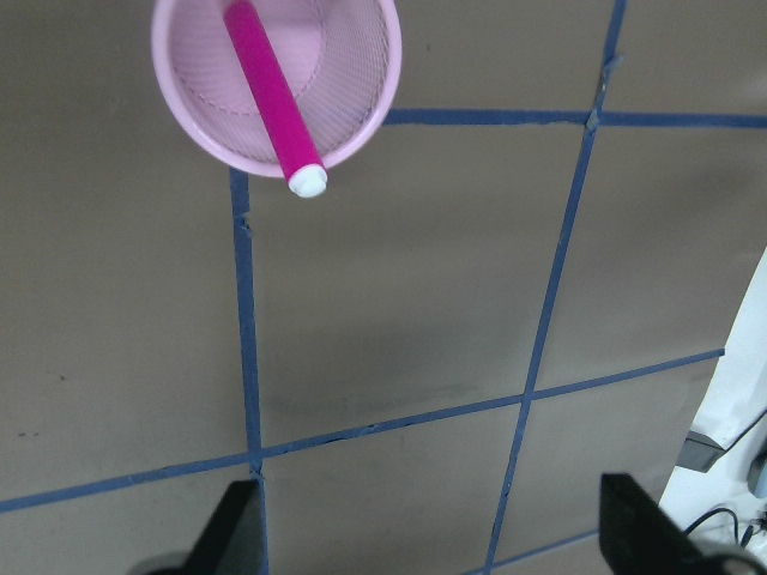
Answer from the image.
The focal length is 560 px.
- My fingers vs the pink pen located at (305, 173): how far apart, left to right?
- About 4.2 cm left.
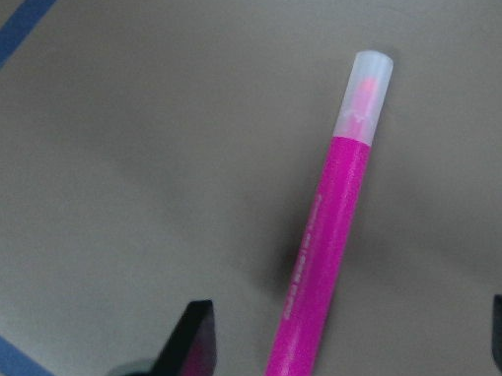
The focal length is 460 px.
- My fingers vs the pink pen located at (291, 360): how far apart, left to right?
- About 2.1 cm left.
